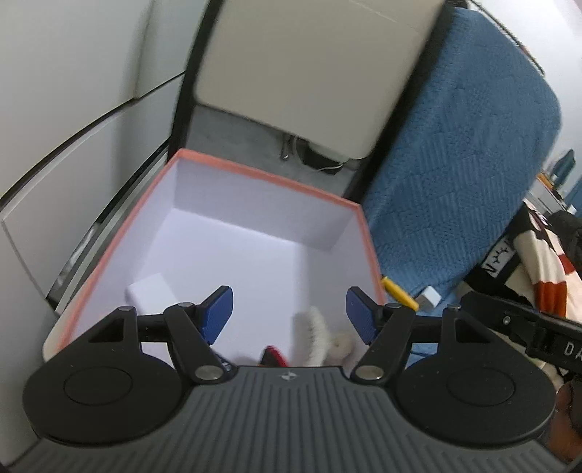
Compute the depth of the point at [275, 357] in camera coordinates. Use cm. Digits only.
27.3
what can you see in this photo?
there's an open white box with a reddish rim and a few small items in it, a blue textured fabric piece, pale panels, some patterned cloth, a small yellow item and black gripper parts.
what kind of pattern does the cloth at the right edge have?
bold stripes and patches in black, cream and orange-red
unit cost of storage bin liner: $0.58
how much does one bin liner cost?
one storage bin liner costs $0.58.
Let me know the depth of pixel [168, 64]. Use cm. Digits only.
55.9
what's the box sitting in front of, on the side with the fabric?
a blue textured cushion or cover
